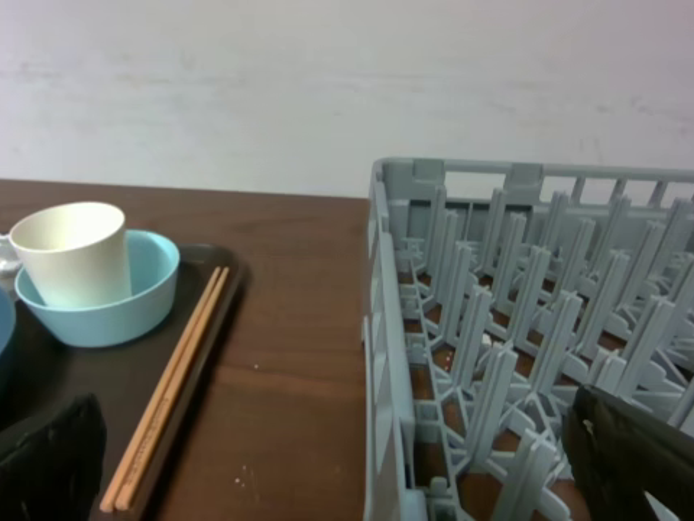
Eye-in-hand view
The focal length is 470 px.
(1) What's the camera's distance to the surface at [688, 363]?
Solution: About 0.351m.
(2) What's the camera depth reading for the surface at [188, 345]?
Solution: Roughly 0.353m from the viewpoint.
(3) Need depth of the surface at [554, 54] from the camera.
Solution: The surface at [554, 54] sits about 0.529m away.
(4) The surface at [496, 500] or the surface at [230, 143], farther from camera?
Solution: I think the surface at [230, 143].
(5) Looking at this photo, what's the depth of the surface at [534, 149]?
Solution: Depth: 0.584m.
